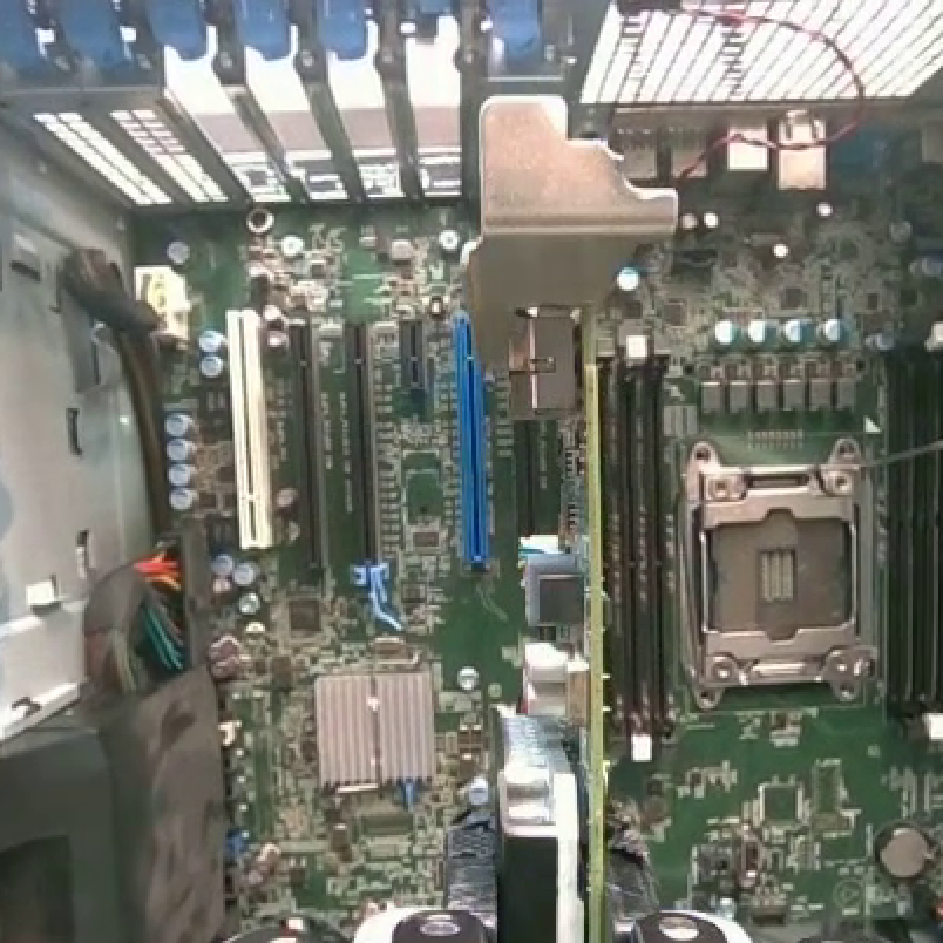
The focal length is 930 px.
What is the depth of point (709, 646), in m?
0.355
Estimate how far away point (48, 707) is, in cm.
25.3
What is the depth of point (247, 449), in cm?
33.6
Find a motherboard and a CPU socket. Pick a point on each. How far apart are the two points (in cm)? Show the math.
Motherboard: pixel (805, 392), depth ≈ 35.0 cm
CPU socket: pixel (777, 545), depth ≈ 35.5 cm
Offset in the image plane ≈ 5.9 cm
Depth offset = 35.5 - 35.0 = 0.5 cm
Total distance = sqrt(offset in the image plane^2 + depth offset^2) = sqrt(5.9^2 + 0.5^2) = 5.9 cm
